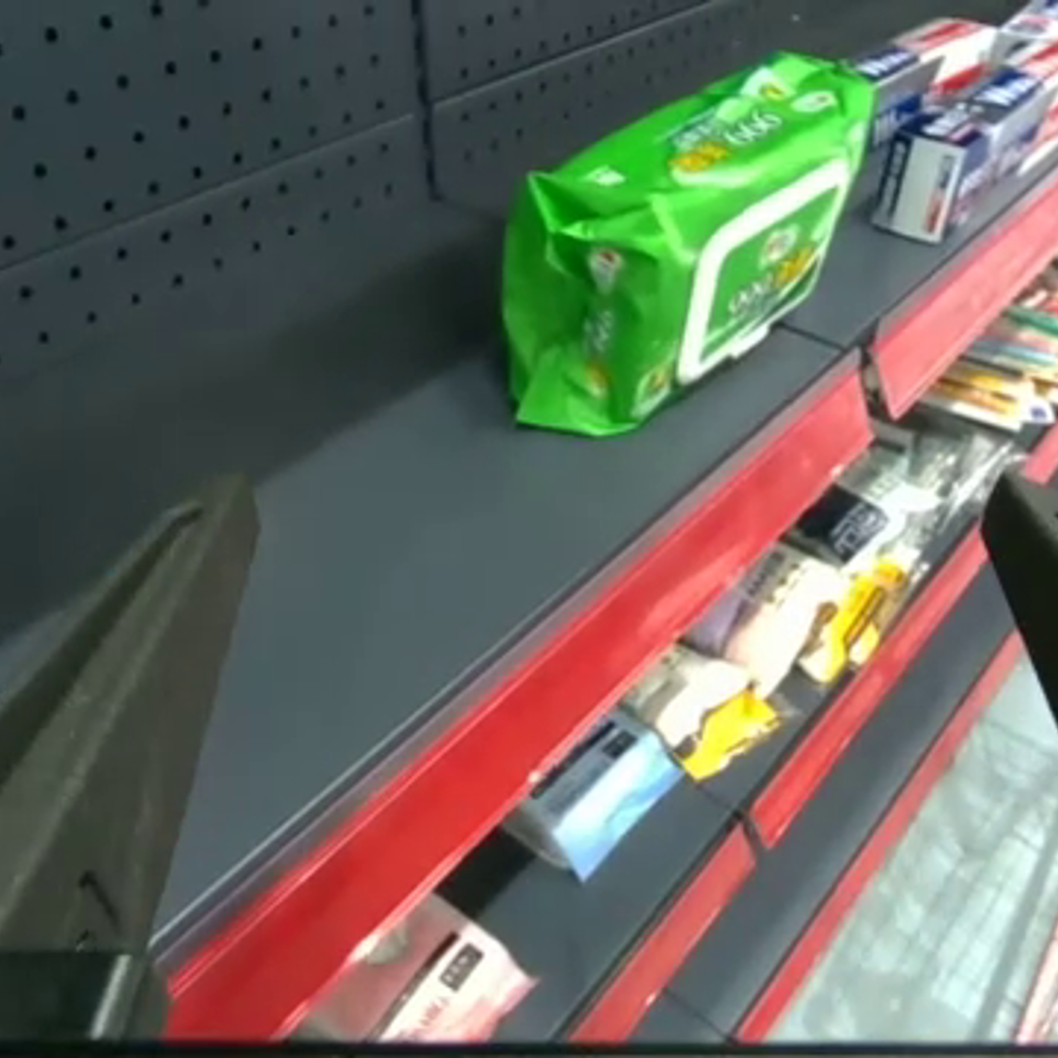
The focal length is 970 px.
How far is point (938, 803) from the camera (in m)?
1.321
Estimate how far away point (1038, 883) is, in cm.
125.6
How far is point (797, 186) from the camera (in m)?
0.409
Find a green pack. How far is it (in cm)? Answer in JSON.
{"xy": [689, 236], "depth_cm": 36.5}
